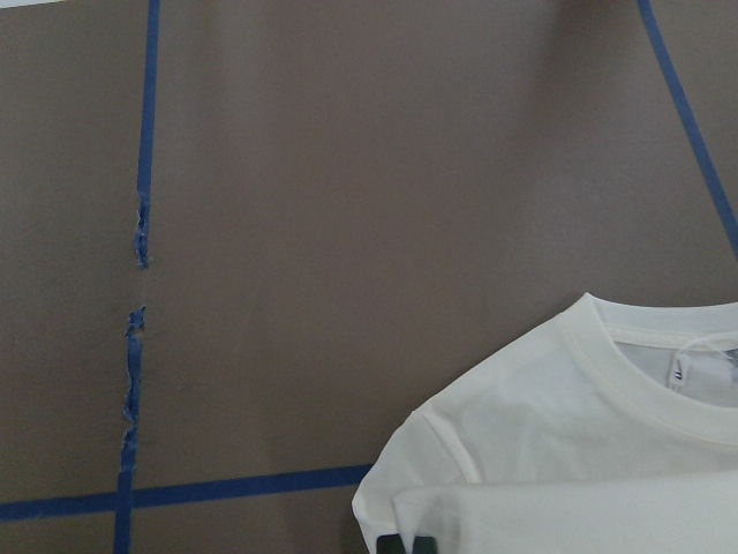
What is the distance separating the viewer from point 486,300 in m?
0.345

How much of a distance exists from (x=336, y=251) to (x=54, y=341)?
19.1 cm

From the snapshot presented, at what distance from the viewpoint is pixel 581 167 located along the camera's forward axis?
376 mm

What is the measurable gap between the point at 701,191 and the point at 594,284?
0.350 ft

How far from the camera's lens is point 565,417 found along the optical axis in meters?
0.314

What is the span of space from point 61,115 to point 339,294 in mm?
264

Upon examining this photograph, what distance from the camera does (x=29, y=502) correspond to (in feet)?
1.023

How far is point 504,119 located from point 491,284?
131 mm

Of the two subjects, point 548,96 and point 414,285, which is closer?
point 414,285

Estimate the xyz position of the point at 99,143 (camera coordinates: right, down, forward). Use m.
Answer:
(-0.202, -0.102, 0.401)

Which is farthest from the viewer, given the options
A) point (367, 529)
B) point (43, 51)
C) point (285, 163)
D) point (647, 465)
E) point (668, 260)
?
point (43, 51)

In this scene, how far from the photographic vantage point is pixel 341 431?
31.9 cm

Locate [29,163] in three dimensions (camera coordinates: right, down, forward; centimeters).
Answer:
(-25.3, -8.7, 39.8)

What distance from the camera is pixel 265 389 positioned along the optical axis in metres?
0.330

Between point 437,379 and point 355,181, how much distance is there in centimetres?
14.9

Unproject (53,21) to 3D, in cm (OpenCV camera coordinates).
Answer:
(-26.6, -21.7, 44.8)

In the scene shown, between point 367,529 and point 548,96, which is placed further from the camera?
point 548,96

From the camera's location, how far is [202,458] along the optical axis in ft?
1.037

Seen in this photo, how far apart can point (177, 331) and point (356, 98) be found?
0.214 m

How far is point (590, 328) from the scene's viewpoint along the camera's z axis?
0.333m

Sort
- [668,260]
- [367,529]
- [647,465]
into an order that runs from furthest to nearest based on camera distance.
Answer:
[668,260] → [647,465] → [367,529]

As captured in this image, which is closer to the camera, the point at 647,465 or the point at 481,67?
the point at 647,465

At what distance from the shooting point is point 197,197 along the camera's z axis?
381mm
